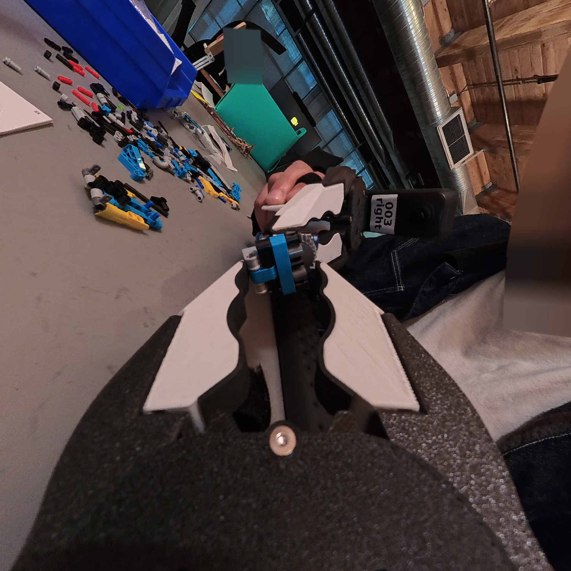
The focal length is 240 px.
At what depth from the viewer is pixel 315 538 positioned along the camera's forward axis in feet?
0.129

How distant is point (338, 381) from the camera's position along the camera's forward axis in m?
0.068

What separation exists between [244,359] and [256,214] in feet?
0.719

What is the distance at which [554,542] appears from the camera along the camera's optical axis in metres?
0.204

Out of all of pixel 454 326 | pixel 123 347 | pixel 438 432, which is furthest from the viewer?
pixel 454 326

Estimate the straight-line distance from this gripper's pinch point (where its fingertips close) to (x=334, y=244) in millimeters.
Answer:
84

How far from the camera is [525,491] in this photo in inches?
9.09

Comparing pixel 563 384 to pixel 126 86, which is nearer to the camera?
pixel 563 384

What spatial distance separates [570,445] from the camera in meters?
0.228

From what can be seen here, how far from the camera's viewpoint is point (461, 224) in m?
0.406

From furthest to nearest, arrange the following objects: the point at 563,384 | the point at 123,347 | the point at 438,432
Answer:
1. the point at 563,384
2. the point at 123,347
3. the point at 438,432

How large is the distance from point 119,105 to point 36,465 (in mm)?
439

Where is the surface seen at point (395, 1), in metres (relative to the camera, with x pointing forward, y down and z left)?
(2.533, -3.004, -1.168)

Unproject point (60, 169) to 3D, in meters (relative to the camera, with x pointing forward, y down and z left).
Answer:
(0.189, -0.091, 0.178)

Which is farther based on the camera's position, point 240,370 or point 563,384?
point 563,384

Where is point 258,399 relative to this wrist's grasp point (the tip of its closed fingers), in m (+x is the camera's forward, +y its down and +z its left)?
(0.055, 0.113, 0.023)

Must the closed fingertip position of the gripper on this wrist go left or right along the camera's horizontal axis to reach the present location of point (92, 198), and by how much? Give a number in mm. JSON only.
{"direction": "left", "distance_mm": 146}

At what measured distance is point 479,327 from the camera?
33.5 centimetres

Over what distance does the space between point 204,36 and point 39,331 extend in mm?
7111

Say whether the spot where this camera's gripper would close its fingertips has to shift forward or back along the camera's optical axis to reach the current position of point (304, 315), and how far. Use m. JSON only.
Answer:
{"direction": "forward", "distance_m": 0.223}

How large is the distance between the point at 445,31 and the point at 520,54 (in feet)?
3.383

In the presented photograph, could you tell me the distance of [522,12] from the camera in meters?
2.334

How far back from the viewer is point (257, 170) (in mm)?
1181

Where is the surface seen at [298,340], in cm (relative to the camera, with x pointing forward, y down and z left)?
(30.4, 7.0, -1.6)

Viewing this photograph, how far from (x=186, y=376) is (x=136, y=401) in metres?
0.013

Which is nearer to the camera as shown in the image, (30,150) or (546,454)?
(30,150)

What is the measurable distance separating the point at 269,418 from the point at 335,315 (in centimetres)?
15.5
